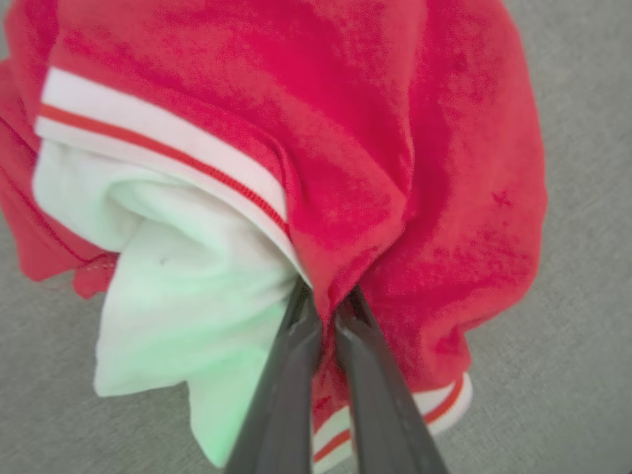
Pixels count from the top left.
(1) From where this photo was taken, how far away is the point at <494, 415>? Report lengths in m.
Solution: 0.160 m
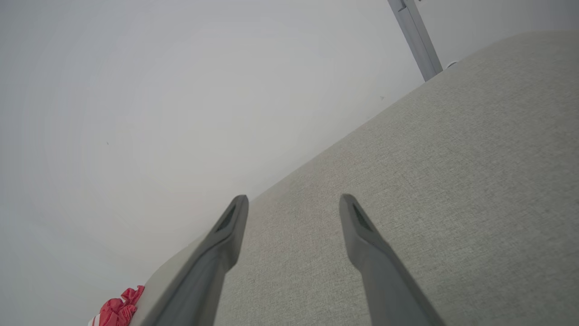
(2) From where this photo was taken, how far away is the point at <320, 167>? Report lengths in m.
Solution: 0.409 m
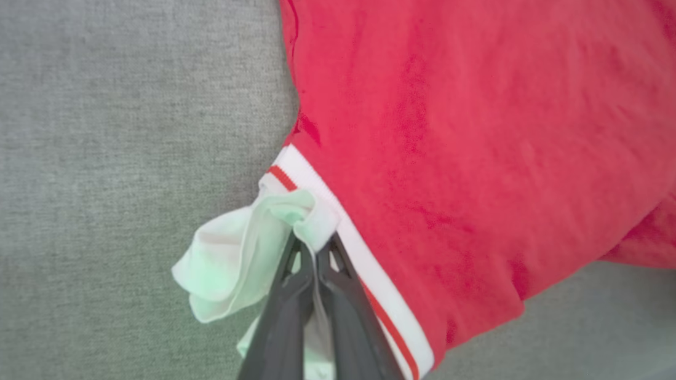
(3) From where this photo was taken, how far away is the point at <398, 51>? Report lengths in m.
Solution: 0.133 m
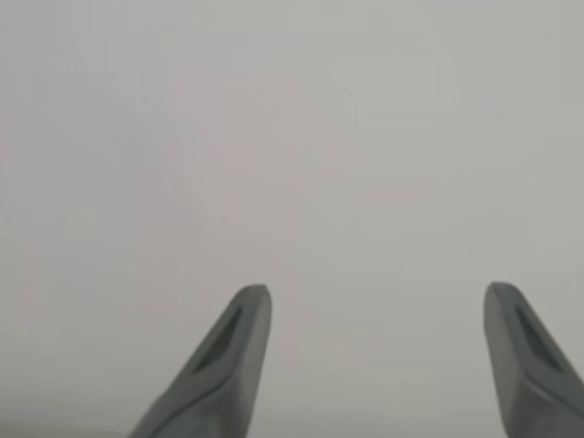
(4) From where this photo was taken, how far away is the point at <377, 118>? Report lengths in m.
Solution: 0.507 m
